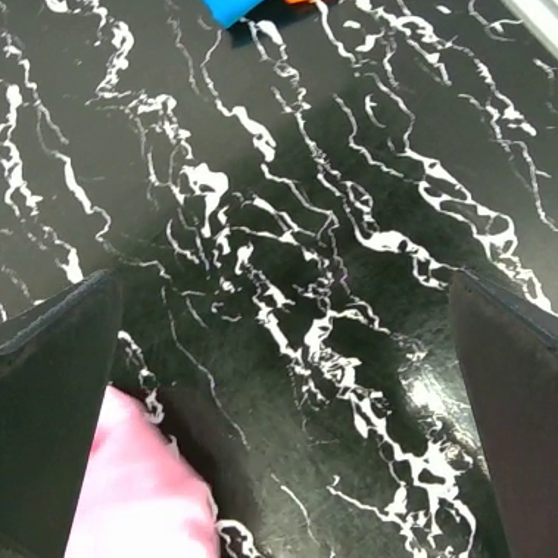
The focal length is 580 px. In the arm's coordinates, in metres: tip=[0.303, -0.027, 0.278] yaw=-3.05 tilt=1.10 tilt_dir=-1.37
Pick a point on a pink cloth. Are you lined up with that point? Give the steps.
Pink cloth: pixel (143, 505)
Where the gripper would land if lowered straight down: (365, 320)
Offset right in the picture ≈ -0.148 m
Offset up in the picture ≈ -0.121 m
Picture right, in the arm's axes = (cos(yaw), sin(yaw)) = (cos(-3.05), sin(-3.05)) = (-0.996, -0.091)
Picture up, in the arm's axes = (-sin(yaw), cos(yaw)) = (0.091, -0.996)
Move = offset right × picture right + offset up × picture up = -0.148 × (-0.996, -0.091) + (-0.121) × (0.091, -0.996) = (0.136, 0.134) m
Goal = tip + move = (0.303, -0.027) + (0.136, 0.134) = (0.439, 0.107) m
Distance to move = √(0.136² + 0.134²) = 0.191 m
Lined up (within 0.02 m)? 0.191 ≥ 0.02, so no
